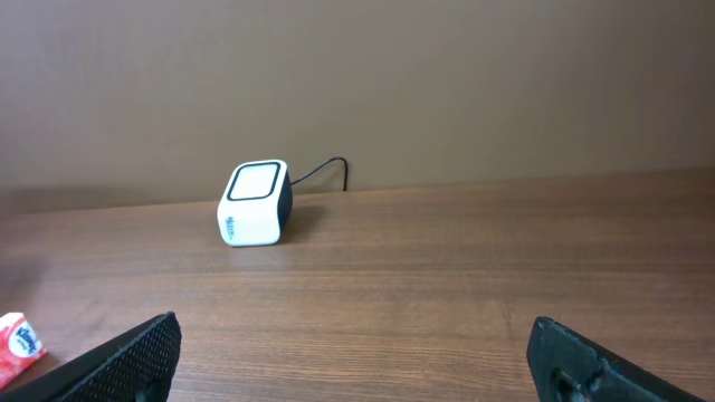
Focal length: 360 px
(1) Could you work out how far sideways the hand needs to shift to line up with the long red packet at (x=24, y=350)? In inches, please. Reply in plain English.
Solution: Laterally, the long red packet at (x=24, y=350) lies away from the gripper tips by 12.7 in to the left.
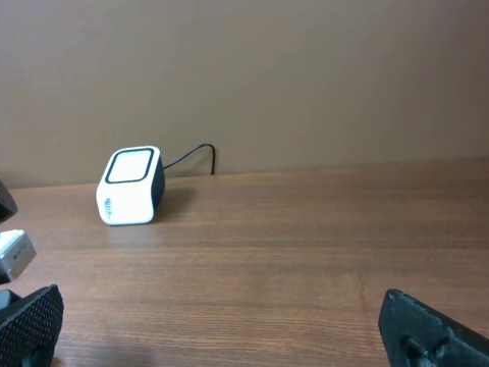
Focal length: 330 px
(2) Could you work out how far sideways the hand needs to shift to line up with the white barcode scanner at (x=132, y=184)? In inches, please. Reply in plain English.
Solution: Laterally, the white barcode scanner at (x=132, y=184) lies away from the gripper tips by 5.4 in to the left.
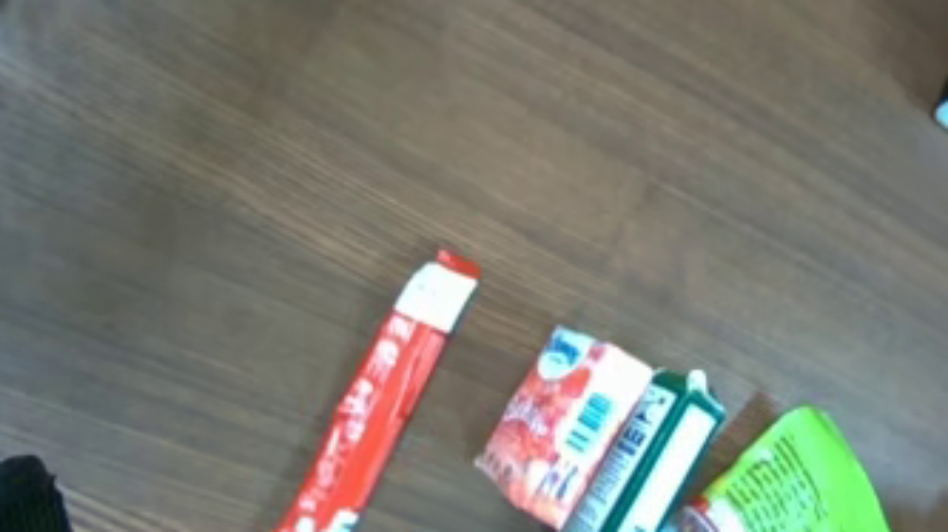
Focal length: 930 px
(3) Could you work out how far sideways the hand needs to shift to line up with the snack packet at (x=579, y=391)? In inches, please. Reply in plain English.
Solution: Laterally, the snack packet at (x=579, y=391) lies away from the gripper tips by 0.8 in to the right.
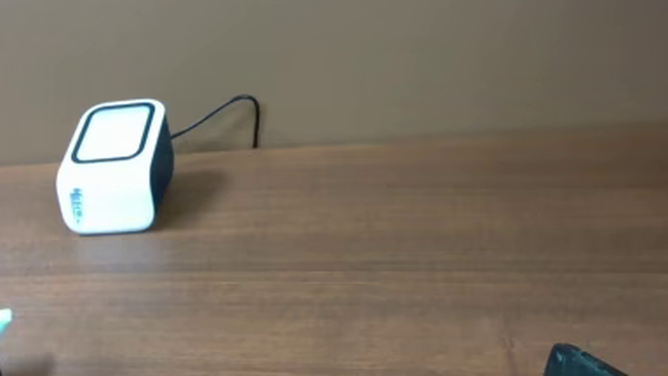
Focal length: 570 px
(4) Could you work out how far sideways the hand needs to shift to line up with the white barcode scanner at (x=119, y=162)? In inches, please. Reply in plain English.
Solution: Laterally, the white barcode scanner at (x=119, y=162) lies away from the gripper tips by 5.4 in to the left.
